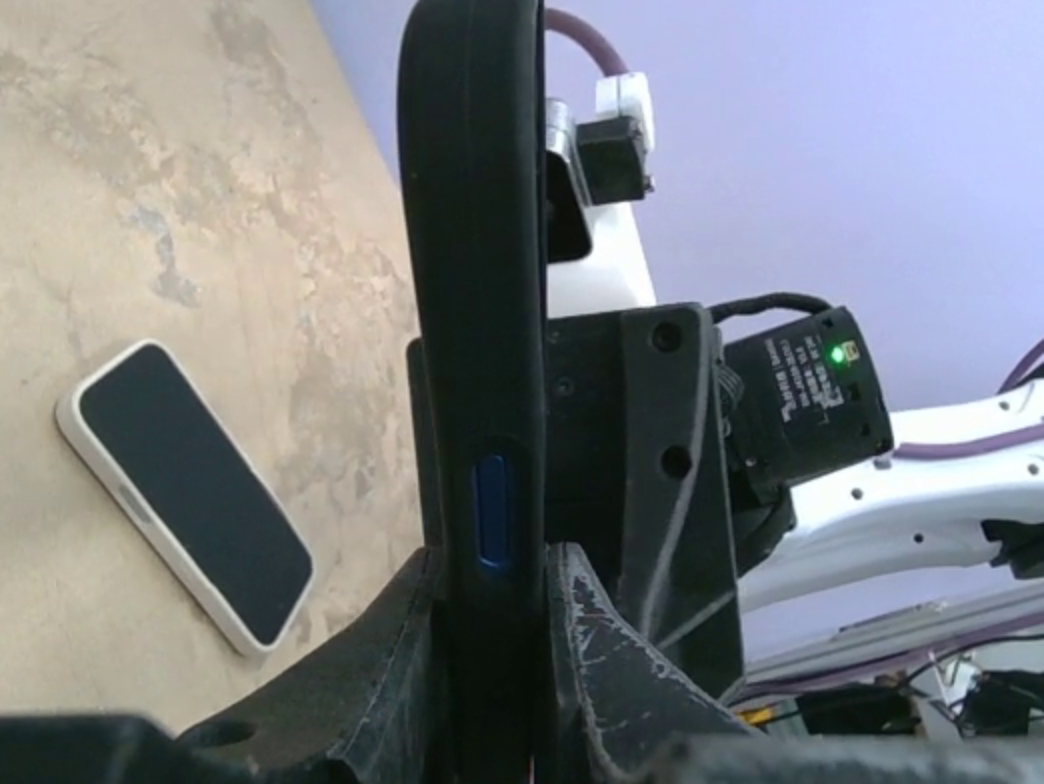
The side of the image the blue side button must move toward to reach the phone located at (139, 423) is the left.
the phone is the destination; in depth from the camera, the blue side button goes farther
